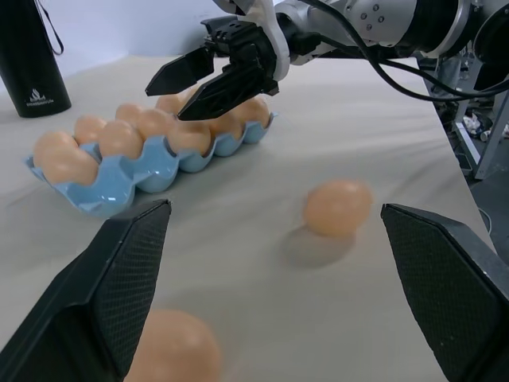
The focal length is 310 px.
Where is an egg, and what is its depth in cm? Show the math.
Pixel: (338, 207)
Endpoints: (305, 208), (370, 208)
Size in the image = 370 − 305 = 65 px
Real size ≈ 4.3 cm
Depth = focal length × real size ÷ size in the image = 310 × 4.3 ÷ 65 = 20.5 cm
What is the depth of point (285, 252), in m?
0.207
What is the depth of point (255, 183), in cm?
28.8
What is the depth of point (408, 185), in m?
0.272
